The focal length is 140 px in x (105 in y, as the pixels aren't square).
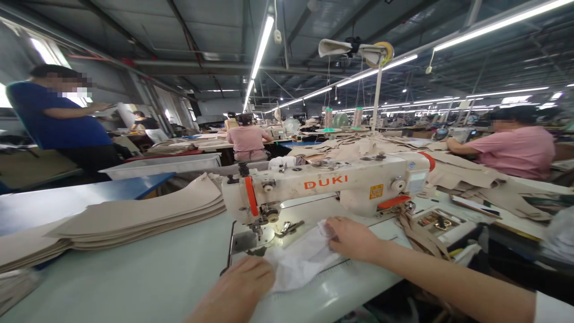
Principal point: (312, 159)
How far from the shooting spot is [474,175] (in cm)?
64.4

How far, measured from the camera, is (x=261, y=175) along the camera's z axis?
0.972ft

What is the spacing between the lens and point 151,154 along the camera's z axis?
5.109 ft

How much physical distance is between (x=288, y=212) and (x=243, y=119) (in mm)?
1484

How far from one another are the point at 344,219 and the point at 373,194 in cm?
12.2

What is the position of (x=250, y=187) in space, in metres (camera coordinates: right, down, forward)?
(-0.101, 0.061, 0.236)

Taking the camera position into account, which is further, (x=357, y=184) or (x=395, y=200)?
(x=395, y=200)

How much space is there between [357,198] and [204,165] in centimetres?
126.2

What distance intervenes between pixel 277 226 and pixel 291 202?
130 millimetres

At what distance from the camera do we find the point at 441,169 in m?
0.703

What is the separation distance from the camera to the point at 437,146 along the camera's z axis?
4.266ft

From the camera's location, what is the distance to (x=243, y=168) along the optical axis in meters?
0.294

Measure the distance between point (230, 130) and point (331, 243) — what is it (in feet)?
5.705

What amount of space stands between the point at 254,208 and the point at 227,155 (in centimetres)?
206.9

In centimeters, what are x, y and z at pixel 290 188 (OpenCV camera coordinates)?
(-4.4, 8.1, 29.5)

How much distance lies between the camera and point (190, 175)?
1.036m

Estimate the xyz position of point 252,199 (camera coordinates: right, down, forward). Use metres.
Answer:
(-0.100, 0.090, 0.242)

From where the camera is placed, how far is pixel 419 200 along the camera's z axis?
0.496m

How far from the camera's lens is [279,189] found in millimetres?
287
